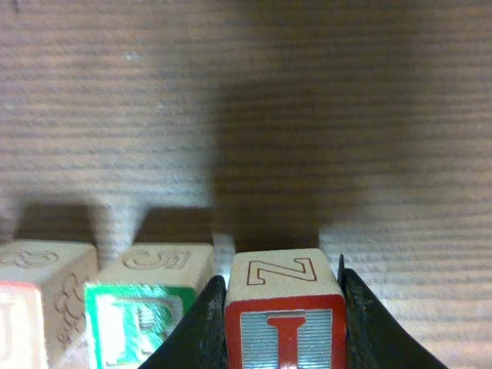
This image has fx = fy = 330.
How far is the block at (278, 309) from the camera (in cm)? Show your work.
True span ≈ 2.9 cm
Edges: (226, 309), (344, 309)
Span in pixels = 344 - 226 = 118 px
Distance from the camera = focal length · true span / span in pixels = 330 · 2.9 / 118 = 8.1 cm
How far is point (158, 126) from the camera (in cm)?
11.0
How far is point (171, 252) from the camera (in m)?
0.110
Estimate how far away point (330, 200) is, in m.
0.115
